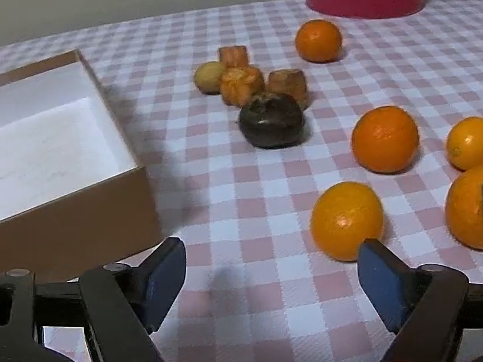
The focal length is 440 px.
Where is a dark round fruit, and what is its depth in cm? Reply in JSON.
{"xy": [270, 118], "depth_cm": 26.8}
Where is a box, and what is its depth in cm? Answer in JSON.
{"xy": [18, 169], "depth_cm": 27.4}
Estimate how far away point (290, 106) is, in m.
0.27
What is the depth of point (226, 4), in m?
0.61
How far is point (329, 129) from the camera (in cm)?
29.4
